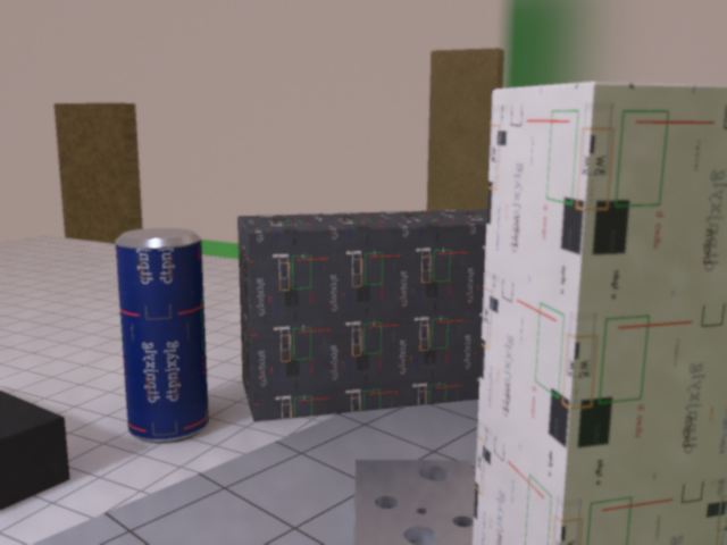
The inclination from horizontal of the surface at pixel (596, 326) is 90°.
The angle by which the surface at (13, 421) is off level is 0°.
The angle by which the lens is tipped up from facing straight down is 78°.
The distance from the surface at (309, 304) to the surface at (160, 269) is 4.1 inches.
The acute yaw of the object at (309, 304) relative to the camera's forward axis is 75°.
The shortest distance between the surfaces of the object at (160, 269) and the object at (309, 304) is 1.2 inches.
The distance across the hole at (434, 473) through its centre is 0.7 inches.
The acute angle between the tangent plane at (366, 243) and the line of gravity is 0°.
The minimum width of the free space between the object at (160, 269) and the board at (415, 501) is 4.7 inches.
